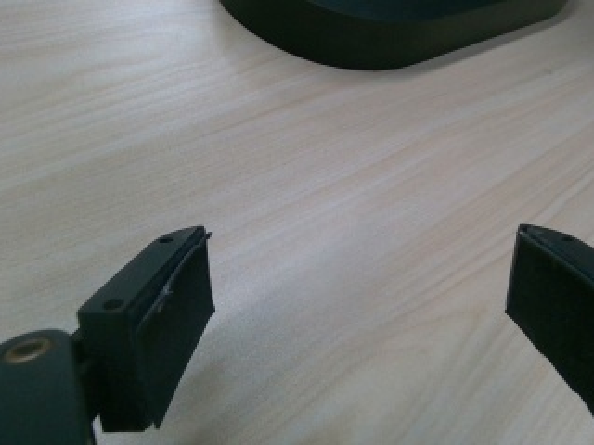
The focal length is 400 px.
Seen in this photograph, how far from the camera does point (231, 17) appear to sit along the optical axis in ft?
0.69

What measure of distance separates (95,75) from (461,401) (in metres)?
0.19

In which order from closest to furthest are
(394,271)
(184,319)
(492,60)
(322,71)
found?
1. (184,319)
2. (394,271)
3. (322,71)
4. (492,60)

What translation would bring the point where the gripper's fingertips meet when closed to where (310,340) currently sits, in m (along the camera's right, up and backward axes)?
(-0.012, -0.033, -0.023)

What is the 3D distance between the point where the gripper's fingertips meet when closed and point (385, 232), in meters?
0.05

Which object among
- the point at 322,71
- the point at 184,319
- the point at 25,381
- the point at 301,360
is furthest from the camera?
the point at 322,71

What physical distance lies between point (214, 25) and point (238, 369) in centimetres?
16.8

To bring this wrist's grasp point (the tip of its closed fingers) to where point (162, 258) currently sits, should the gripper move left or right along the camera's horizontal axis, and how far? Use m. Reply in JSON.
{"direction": "left", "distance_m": 0.043}

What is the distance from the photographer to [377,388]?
0.13 meters

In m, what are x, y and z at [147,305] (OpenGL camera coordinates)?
(-0.025, -0.014, -0.069)

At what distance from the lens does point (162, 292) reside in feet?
0.24

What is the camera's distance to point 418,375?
5.28 inches

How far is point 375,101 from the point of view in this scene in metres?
0.20

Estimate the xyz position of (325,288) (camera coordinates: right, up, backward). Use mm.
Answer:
(11, -24, -145)

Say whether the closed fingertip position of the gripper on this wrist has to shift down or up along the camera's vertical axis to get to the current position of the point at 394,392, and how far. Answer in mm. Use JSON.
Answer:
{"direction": "down", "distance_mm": 49}

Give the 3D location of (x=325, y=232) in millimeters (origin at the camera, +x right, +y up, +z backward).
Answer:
(11, -4, -156)

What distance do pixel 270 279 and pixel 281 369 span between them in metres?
0.03

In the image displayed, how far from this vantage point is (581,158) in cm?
20.8

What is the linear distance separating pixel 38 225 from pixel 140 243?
33 millimetres

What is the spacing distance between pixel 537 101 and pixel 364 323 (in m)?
0.18

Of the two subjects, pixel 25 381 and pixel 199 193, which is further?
pixel 199 193

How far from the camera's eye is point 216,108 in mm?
178

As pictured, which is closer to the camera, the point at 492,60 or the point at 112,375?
the point at 112,375

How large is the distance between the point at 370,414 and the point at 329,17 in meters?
0.17

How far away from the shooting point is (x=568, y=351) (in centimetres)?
7.5

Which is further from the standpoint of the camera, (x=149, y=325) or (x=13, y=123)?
(x=13, y=123)

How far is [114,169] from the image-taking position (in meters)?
0.15
